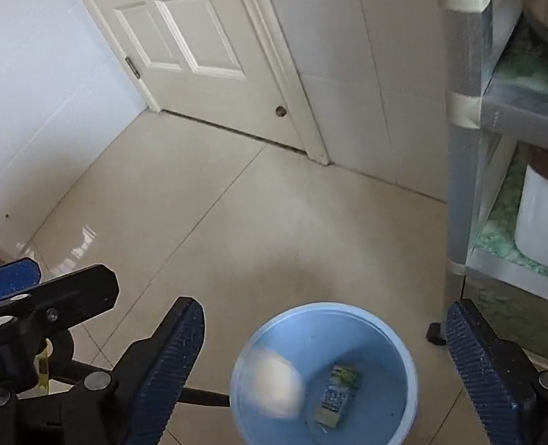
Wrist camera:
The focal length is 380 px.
Work out how far the surface at (544, 5) is from the camera's viewpoint. I need it in centimeters. Use a full sentence.
Measured from the camera, the surface at (544, 5) is 13.9 cm away.
Work out how far the surface at (182, 75) is from the camera's viewpoint. I need it in centimeters. Use a full sentence.
Measured from the camera, the surface at (182, 75) is 110.1 cm away.
Work out how far the surface at (38, 45) is from the camera's viewpoint. I need it in centimeters. Use a full sentence.
Measured from the camera, the surface at (38, 45) is 109.4 cm away.
Work out how far the surface at (516, 321) is from the camera's viewpoint. I need it in centimeters. Use a full sentence.
Measured from the camera, the surface at (516, 321) is 39.6 cm away.
Work out how far the surface at (246, 122) is from the camera's viewpoint. I need it in centimeters. Use a full sentence.
Measured from the camera, the surface at (246, 122) is 108.3 cm away.
Work out how far the surface at (249, 177) is from the camera's viewpoint. I need it in centimeters. Use a full sentence.
Measured from the camera, the surface at (249, 177) is 104.0 cm away.
dist the surface at (544, 5) to the surface at (249, 177)? I need it in centimeters. Use a full sentence.
Going straight from the surface at (544, 5) to the surface at (249, 177) covers 92.5 cm.
Tell me the distance between the surface at (182, 75) and the surface at (516, 321). I need it in centimeters. Use a full sentence.
The surface at (516, 321) lies at a distance from the surface at (182, 75) of about 109.7 cm.
